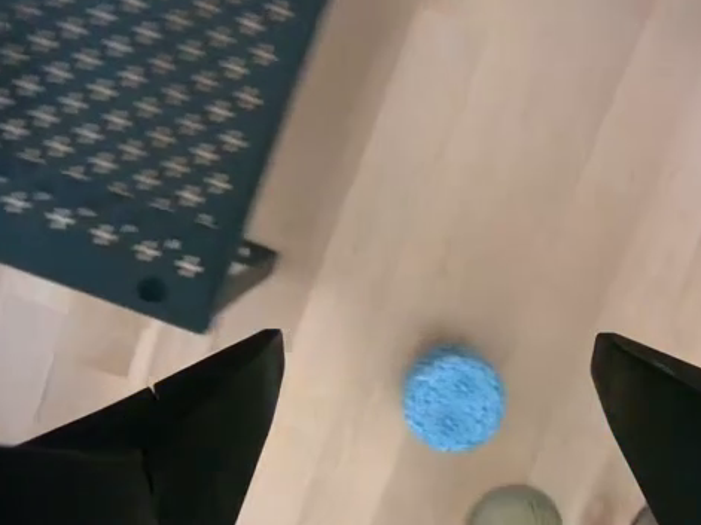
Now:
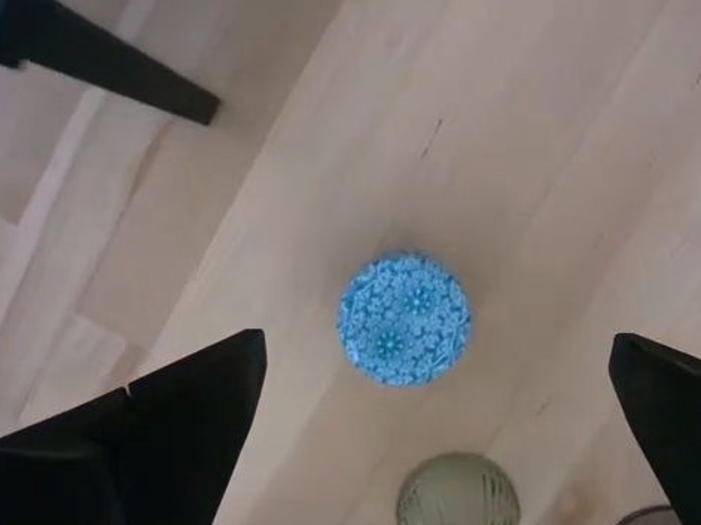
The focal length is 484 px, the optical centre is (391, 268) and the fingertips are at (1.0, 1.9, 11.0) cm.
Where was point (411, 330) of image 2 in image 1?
[462, 409]
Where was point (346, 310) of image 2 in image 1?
[411, 403]
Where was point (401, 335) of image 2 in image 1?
[455, 414]
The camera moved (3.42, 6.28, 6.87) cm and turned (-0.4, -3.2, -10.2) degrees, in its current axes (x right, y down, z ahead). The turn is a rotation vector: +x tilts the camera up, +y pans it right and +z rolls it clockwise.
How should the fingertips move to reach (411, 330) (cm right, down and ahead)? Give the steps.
In image 1: (462, 409)
Lens distortion: small
Corrected for the turn = (462, 409) rotated by (0.4, 3.2, 10.2) degrees = (463, 419)
Shift in y = 419 - 330 = 89 px
Pixels from centre = 419 - 268 = 151 px
Depth = (focal length * move down - pixels from centre * move ahead) / shift = (484 * 6.28 - 151 * 6.87) / 89 = (3039.52 - 1037.37) / 89 = 2002.15 / 89 = 22.5 cm
Right of the camera = (x - centre x) * depth / focal length = (411 - 391) * 22.5 / 484 = 0.9 cm
Down from the camera = (y - centre y) * depth / focal length = (330 - 268) * 22.5 / 484 = 2.9 cm
Offset = (right, down, depth) - fingertips = (0.9, 2.9, 22.5) - (1.0, 1.9, 11.0) = (-0.1, 1.0, 11.5) cm
If I closed now, would that point be between the fingertips? no
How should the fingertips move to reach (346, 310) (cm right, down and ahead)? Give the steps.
In image 1: (411, 403)
Lens distortion: small
Corrected for the turn = (411, 403) rotated by (0.4, 3.2, 10.2) degrees = (414, 404)
Shift in y = 404 - 310 = 94 px
Pixels from centre = 404 - 268 = 136 px
Depth = (focal length * move down - pixels from centre * move ahead) / shift = (484 * 6.28 - 136 * 6.87) / 94 = (3039.52 - 934.32) / 94 = 2105.2 / 94 = 22.4 cm
Right of the camera = (x - centre x) * depth / focal length = (346 - 391) * 22.4 / 484 = -2.1 cm
Down from the camera = (y - centre y) * depth / focal length = (310 - 268) * 22.4 / 484 = 1.9 cm
Offset = (right, down, depth) - fingertips = (-2.1, 1.9, 22.4) - (1.0, 1.9, 11.0) = (-3.1, 0.0, 11.4) cm
If I closed now, would that point be between the fingertips? no
